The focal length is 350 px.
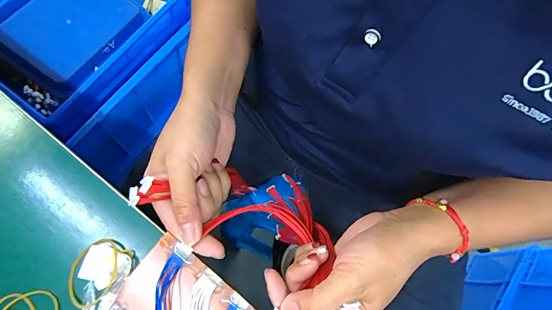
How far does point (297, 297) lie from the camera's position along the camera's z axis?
0.882ft

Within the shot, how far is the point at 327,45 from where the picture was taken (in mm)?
247

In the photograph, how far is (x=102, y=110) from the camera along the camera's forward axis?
0.62 m

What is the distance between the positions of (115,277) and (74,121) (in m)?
0.54

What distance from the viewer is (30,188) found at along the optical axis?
298 mm

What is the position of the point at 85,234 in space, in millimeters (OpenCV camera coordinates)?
(-165, 69, 294)

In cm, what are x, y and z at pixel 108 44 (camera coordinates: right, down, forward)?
(-35.4, -23.4, 70.9)

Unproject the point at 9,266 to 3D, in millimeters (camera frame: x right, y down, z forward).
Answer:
(-221, 92, 279)

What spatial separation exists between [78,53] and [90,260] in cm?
56.3

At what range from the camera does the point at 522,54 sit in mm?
194

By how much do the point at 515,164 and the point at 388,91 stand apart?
9.2 centimetres

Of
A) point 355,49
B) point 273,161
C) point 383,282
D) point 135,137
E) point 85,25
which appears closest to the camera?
point 355,49

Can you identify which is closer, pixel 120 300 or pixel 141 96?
pixel 120 300

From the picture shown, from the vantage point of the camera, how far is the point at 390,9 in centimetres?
21.0

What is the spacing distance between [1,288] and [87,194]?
0.10 meters

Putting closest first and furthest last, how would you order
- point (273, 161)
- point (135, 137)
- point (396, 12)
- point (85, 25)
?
point (396, 12) → point (273, 161) → point (85, 25) → point (135, 137)

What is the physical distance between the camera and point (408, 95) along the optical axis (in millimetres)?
232

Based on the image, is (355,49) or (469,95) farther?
(355,49)

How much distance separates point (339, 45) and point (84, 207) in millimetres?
251

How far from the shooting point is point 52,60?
26.95 inches

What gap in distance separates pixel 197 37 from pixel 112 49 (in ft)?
1.55

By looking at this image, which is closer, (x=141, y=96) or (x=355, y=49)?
(x=355, y=49)

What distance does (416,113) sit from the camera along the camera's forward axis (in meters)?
0.24
